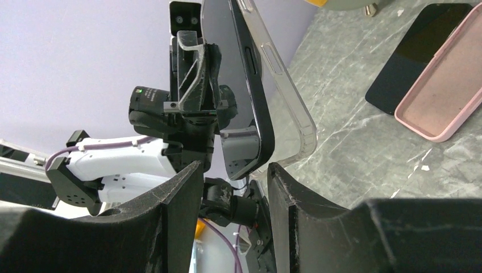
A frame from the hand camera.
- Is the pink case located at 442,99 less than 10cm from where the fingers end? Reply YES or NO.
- NO
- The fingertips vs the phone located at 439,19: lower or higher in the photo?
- lower
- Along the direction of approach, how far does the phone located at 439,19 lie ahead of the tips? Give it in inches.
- approx. 9.0in
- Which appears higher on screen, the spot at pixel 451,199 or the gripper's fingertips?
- the gripper's fingertips
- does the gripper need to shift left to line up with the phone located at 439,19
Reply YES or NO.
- NO
